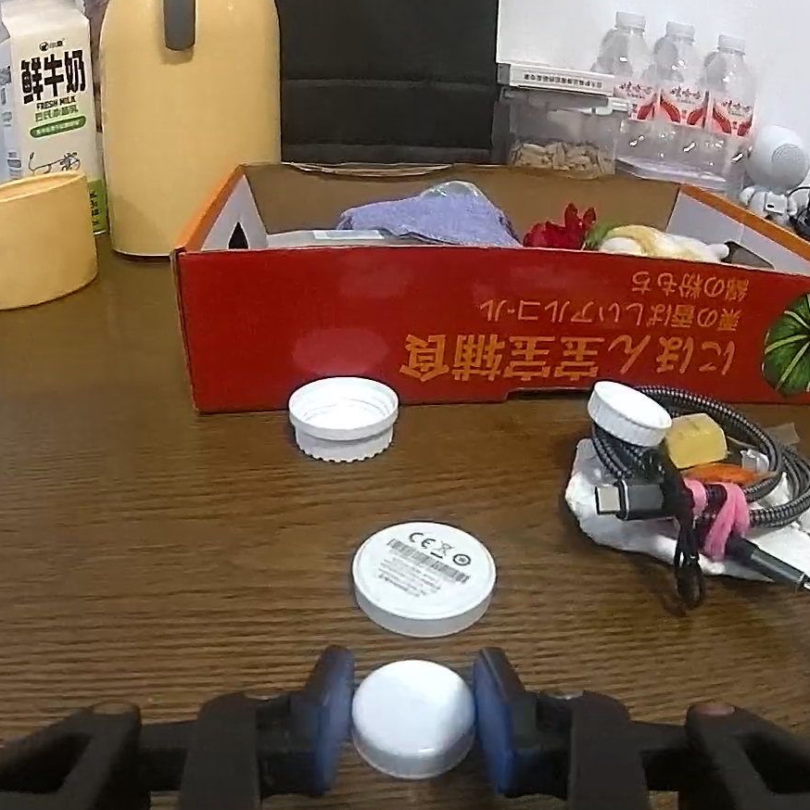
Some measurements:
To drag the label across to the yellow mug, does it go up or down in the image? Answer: up
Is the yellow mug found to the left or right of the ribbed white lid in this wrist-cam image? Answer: left
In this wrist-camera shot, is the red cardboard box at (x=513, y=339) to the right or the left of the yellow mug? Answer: right
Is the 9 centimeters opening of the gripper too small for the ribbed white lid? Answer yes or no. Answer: no
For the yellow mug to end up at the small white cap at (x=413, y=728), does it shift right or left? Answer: right
